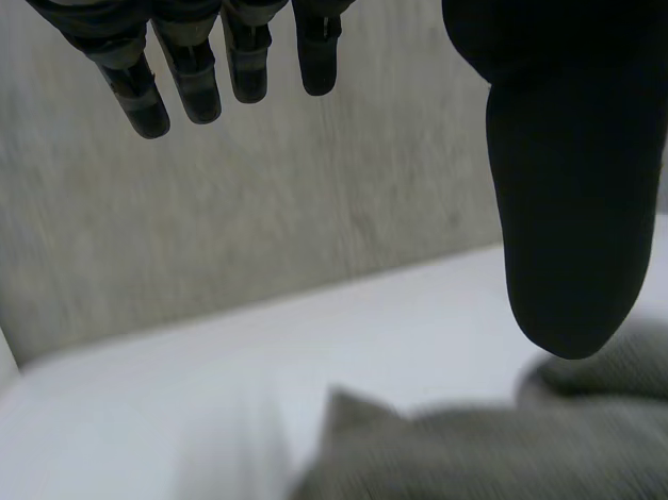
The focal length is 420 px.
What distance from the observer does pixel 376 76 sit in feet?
2.285

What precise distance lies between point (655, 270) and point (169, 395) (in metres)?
0.672

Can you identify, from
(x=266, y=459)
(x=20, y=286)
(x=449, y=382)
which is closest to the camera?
(x=266, y=459)

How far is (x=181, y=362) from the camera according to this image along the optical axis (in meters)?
0.536

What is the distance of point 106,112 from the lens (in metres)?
0.611

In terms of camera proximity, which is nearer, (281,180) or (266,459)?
(266,459)

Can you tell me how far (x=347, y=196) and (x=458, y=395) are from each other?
418 mm

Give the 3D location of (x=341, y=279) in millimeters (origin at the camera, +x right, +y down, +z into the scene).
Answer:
(13, 52, 741)

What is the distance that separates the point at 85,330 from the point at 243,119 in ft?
1.405

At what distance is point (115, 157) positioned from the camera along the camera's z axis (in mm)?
629

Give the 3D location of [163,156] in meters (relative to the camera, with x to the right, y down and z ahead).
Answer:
(-0.264, -0.145, 0.646)

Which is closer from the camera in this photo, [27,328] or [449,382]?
[449,382]

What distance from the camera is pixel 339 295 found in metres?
0.667

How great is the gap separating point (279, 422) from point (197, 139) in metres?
0.453

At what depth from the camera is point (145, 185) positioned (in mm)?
650

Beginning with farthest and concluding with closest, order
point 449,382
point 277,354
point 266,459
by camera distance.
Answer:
point 277,354, point 449,382, point 266,459

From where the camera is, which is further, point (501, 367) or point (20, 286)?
point (20, 286)

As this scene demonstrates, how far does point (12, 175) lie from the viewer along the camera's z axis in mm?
601

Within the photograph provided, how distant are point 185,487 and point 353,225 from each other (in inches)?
19.83

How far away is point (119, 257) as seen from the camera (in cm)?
66.7

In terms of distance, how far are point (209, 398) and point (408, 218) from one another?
47.9 centimetres

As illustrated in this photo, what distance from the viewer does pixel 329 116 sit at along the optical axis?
69.4cm

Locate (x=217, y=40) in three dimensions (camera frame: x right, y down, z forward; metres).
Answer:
(-0.173, -0.312, 0.619)
